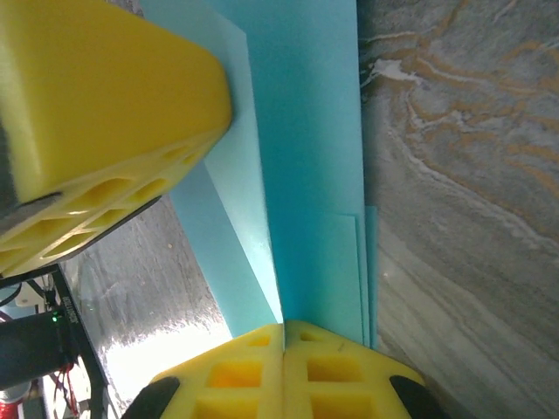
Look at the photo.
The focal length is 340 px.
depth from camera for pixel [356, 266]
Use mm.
77 millimeters.
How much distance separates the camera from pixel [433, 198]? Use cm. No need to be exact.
7 centimeters.
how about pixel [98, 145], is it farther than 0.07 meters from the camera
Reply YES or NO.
NO.
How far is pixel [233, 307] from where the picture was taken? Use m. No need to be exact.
0.12 meters.
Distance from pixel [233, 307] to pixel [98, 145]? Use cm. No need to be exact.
8 centimeters.
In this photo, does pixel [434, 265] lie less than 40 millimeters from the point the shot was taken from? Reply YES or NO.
NO.
